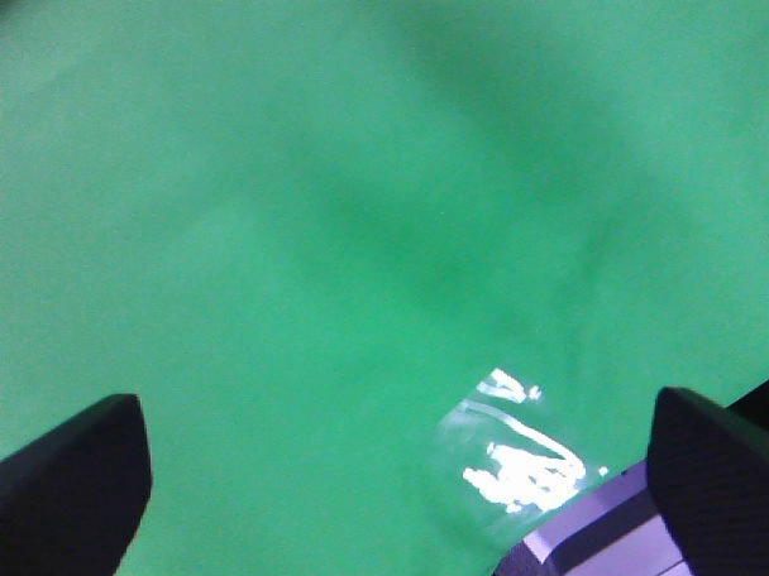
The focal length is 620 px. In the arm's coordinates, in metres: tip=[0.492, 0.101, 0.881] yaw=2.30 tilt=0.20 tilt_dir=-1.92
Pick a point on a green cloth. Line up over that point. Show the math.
Green cloth: pixel (291, 217)
Going straight down, the gripper lands at: (429, 275)
Error right in the image ≈ -0.064 m
Error up in the image ≈ 0.025 m
Image right, in the arm's axes = (cos(yaw), sin(yaw)) = (cos(2.30), sin(2.30)) = (-0.666, 0.746)
Image up, in the arm's axes = (-sin(yaw), cos(yaw)) = (-0.746, -0.666)
Move = error right × image right + error up × image up = -0.064 × (-0.666, 0.746) + 0.025 × (-0.746, -0.666) = (0.024, -0.064) m
Goal = tip + move = (0.492, 0.101) + (0.024, -0.064) = (0.516, 0.037) m
Distance to move = √(0.024² + (-0.064)²) = 0.068 m
Lined up before moving (within 0.02 m)? 0.068 ≥ 0.02, so no
